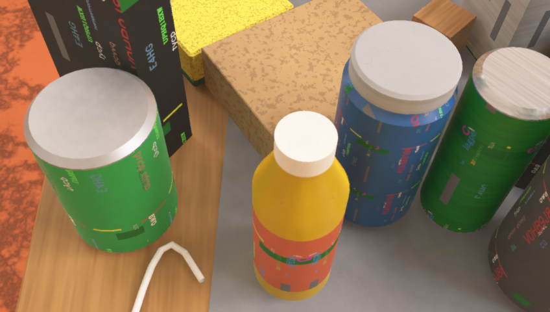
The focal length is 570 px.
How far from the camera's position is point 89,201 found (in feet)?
1.07

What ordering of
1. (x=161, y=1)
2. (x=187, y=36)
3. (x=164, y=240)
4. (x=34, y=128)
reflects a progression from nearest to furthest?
(x=34, y=128) → (x=161, y=1) → (x=164, y=240) → (x=187, y=36)

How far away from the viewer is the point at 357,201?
0.37 meters

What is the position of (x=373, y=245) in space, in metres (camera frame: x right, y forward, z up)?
(0.069, 0.394, -0.062)

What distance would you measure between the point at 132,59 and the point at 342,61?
16.8 cm

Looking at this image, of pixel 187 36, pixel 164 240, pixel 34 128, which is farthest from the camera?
pixel 187 36

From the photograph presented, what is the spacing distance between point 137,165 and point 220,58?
145mm

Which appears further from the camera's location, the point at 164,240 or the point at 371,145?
the point at 164,240

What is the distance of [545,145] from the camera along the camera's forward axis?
0.38 metres

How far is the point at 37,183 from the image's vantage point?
1.41 meters

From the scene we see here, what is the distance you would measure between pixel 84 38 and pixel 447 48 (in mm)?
220

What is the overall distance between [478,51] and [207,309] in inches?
12.44

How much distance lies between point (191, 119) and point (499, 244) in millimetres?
246

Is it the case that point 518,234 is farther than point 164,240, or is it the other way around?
point 164,240

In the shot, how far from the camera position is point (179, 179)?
1.391ft

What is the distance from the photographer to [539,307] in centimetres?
35.1

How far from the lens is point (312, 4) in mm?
472

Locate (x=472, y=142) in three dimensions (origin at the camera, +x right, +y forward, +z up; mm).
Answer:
(113, 325, 8)

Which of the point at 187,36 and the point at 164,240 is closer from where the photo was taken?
the point at 164,240

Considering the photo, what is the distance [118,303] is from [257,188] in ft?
0.46

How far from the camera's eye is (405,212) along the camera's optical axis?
1.305ft

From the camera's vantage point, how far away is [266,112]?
0.40 m

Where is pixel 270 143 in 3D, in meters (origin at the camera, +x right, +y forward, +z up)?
(-0.003, 0.402, 0.009)
